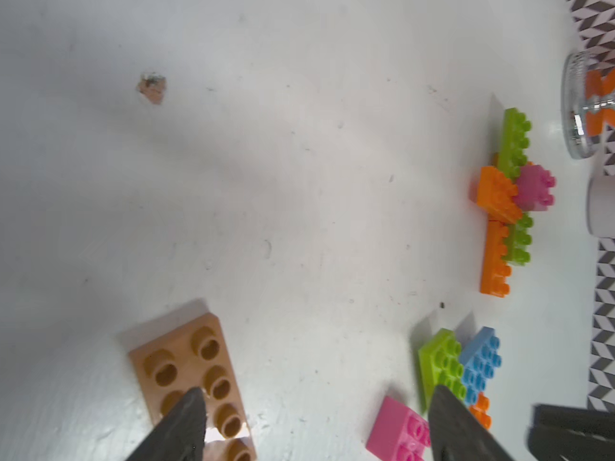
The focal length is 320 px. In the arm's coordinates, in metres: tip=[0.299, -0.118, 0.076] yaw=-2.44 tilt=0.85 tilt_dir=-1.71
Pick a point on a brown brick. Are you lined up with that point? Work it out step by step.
Brown brick: pixel (183, 361)
Spot straight below the gripper: (226, 348)
Offset right in the picture ~ -0.017 m
Offset up in the picture ~ -0.001 m
Picture right, in the arm's axes = (cos(yaw), sin(yaw)) = (cos(-2.44), sin(-2.44)) = (-0.764, -0.645)
Picture up, in the arm's axes = (-sin(yaw), cos(yaw)) = (0.645, -0.764)
Move = offset right * picture right + offset up * picture up = -0.017 * (-0.764, -0.645) + (-0.001) * (0.645, -0.764) = (0.012, 0.012) m
New position = tip + move = (0.299, -0.118) + (0.012, 0.012) = (0.311, -0.106) m
Distance to move = sqrt(0.012**2 + 0.012**2) = 0.017 m
Lined up (within 0.02 m)? 0.017 < 0.02, so yes
